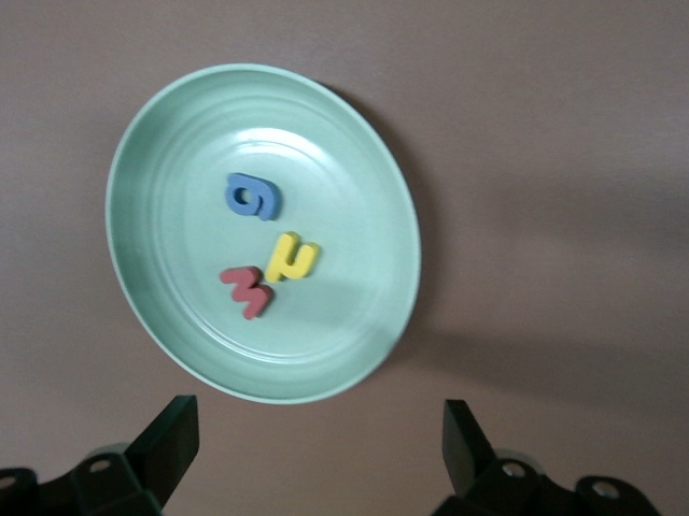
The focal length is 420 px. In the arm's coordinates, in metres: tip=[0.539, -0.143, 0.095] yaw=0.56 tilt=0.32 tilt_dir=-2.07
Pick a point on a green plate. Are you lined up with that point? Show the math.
Green plate: at (256, 120)
Spot straight below the gripper: (369, 336)
Error right in the picture: about -0.068 m
Error up in the picture: about 0.123 m
Picture right, in the arm's axes = (cos(yaw), sin(yaw)) = (cos(0.56), sin(0.56)) = (0.847, 0.531)
Picture up, in the arm's axes = (-sin(yaw), cos(yaw)) = (-0.531, 0.847)
Move = error right * picture right + error up * picture up = -0.068 * (0.847, 0.531) + 0.123 * (-0.531, 0.847) = (-0.123, 0.068) m
Target = tip + move = (0.539, -0.143) + (-0.123, 0.068) = (0.416, -0.075) m
Length of the move = sqrt((-0.123)^2 + 0.068^2) = 0.141 m
Lined up (within 0.02 m)? 0.141 >= 0.02, so no
